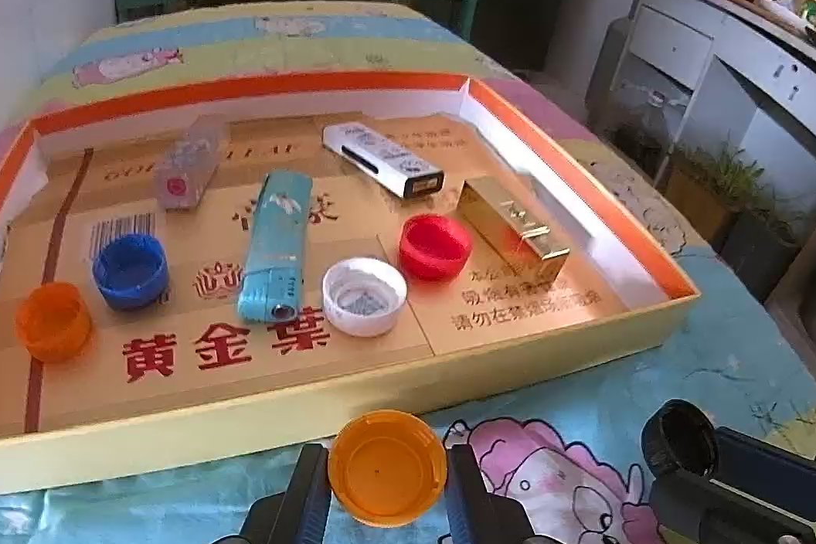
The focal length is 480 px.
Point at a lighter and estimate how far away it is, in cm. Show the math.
Location: (276, 246)
Opposite edges: (248, 245), (305, 250)
Size in the image = sqrt((305 - 248)^2 + (250 - 245)^2) = 57 px
Physical size: about 2.3 cm
Depth = focal length * physical size / size in the image = 480 * 2.3 / 57 = 19.4 cm
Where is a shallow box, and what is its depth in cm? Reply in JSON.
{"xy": [276, 423], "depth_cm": 12.9}
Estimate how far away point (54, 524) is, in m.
0.110
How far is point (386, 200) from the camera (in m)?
0.227
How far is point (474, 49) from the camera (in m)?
0.484
